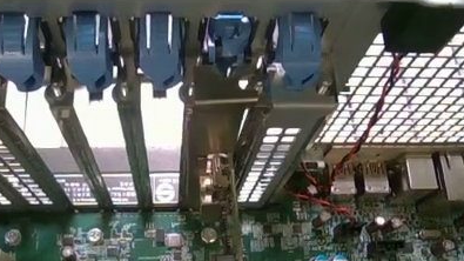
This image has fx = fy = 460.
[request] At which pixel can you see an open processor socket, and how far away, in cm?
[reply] I can't answer that: there isn't an open processor socket in the photo.
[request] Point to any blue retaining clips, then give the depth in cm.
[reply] [161, 42], 12.9 cm
